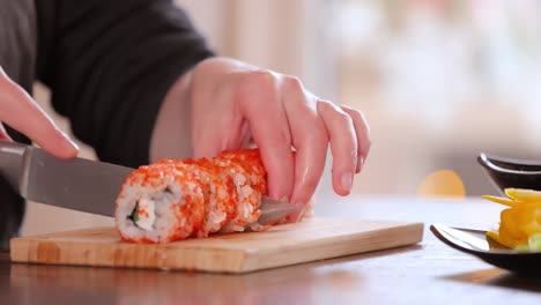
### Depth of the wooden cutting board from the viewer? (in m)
1.005 meters

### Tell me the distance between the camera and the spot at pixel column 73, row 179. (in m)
1.124 meters

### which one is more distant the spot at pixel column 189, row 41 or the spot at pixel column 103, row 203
the spot at pixel column 189, row 41

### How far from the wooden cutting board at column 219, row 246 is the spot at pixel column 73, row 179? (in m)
0.166 meters

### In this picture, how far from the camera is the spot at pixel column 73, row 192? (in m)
1.122 meters

